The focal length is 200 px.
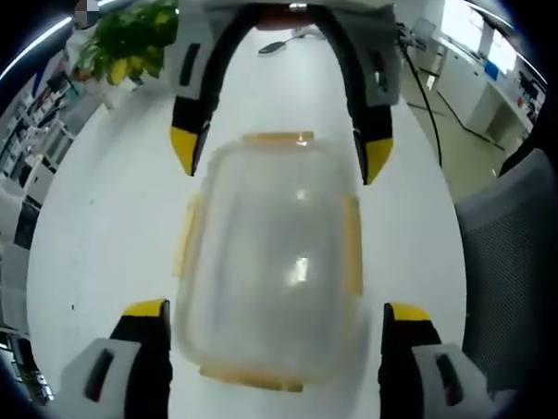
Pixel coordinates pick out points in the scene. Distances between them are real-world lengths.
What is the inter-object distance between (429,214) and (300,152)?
18.0 centimetres

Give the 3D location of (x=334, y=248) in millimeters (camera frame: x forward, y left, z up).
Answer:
(181, -53, -37)

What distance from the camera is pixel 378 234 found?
18.2cm

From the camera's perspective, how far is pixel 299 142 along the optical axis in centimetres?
24.4

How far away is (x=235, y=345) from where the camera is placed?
14.7 cm

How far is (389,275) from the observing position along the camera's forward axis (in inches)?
6.41

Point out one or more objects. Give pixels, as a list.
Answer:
- clear container (267, 266)
- white counter (105, 234)

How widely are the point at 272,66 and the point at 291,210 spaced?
14.80 inches

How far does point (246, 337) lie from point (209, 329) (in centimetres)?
3.8

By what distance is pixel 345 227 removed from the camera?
0.189m

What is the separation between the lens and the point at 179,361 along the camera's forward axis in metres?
0.139

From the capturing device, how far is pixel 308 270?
0.175 meters

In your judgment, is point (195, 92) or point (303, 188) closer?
point (195, 92)

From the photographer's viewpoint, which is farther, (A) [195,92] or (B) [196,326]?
(B) [196,326]

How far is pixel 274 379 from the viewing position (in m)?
0.128

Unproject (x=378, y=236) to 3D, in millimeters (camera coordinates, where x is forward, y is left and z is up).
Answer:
(181, -101, -27)

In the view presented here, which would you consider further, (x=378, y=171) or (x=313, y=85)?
(x=313, y=85)

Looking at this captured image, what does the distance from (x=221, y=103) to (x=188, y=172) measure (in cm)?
25.3
